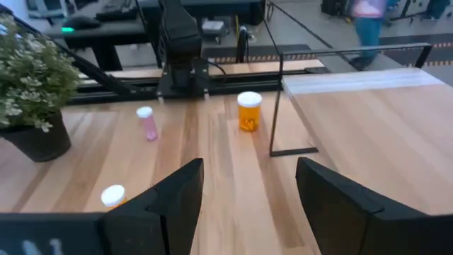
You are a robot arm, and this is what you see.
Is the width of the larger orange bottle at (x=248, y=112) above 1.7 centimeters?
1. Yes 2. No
1
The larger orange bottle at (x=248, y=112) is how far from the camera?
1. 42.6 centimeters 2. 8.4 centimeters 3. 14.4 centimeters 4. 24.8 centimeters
1
